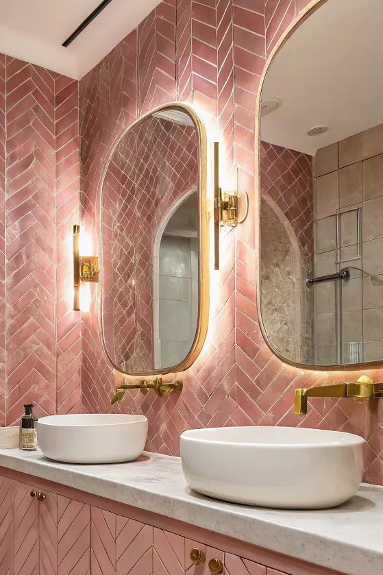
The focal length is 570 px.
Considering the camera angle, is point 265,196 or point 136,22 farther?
point 136,22

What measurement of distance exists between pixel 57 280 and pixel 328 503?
1996 millimetres

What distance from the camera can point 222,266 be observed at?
2.13 meters

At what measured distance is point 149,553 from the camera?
4.87 feet

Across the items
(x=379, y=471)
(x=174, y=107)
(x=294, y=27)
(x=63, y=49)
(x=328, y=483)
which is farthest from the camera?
(x=63, y=49)

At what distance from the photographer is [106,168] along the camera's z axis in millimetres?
2829

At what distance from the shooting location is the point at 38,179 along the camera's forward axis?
9.56ft

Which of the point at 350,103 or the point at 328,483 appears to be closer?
the point at 328,483

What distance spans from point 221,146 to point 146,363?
908 millimetres

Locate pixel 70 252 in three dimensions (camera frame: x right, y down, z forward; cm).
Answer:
(-63, -17, 296)

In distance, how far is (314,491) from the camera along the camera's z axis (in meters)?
1.20

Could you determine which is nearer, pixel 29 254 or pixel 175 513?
pixel 175 513

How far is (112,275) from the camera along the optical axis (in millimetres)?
2727

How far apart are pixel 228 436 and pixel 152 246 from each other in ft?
3.29

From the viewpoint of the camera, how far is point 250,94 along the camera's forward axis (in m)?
2.09

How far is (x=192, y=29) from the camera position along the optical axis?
7.80ft

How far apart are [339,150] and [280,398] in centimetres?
75

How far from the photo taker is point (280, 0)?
2.02 m

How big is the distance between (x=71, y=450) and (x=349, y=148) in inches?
51.5

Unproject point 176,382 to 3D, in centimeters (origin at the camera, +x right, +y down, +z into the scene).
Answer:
(-6, 38, 225)

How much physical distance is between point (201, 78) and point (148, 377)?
1.19 m

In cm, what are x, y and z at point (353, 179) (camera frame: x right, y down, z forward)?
(44, -29, 170)

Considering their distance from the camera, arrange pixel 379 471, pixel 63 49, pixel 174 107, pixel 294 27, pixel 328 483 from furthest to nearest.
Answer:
1. pixel 63 49
2. pixel 174 107
3. pixel 294 27
4. pixel 379 471
5. pixel 328 483
